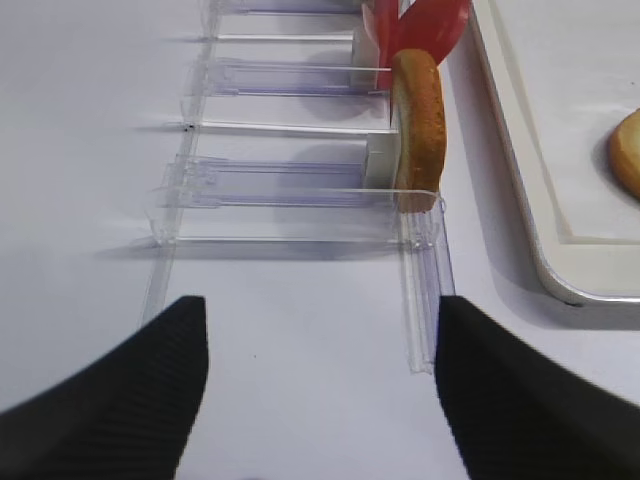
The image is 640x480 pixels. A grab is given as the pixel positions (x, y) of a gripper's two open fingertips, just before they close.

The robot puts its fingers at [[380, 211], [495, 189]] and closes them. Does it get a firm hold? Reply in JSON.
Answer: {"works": false, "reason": "misses"}

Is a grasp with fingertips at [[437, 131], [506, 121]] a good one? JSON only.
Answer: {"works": false, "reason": "finger_hits_object"}

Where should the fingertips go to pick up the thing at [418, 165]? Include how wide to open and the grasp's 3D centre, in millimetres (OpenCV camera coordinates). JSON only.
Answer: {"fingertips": [[379, 129], [450, 124]], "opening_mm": 42, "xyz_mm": [55, -53, 288]}

